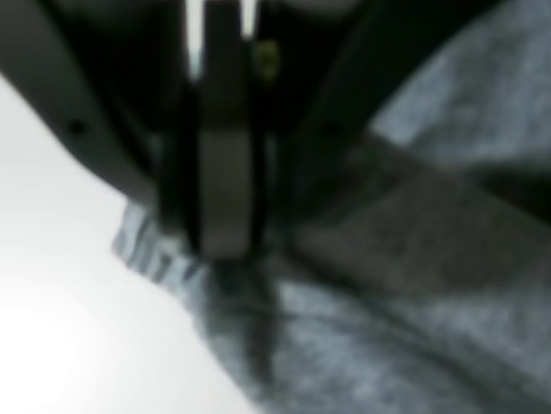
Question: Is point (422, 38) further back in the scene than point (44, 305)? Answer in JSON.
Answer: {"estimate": false}

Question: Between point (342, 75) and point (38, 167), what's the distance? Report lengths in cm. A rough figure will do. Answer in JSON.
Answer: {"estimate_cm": 17}

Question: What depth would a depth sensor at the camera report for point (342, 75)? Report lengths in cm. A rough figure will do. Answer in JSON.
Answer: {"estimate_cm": 7}

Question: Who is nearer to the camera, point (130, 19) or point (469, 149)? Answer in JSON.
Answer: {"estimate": "point (130, 19)"}

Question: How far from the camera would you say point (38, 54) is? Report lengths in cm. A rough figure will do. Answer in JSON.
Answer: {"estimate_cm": 7}

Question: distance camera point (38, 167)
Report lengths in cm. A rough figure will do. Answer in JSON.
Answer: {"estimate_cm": 22}

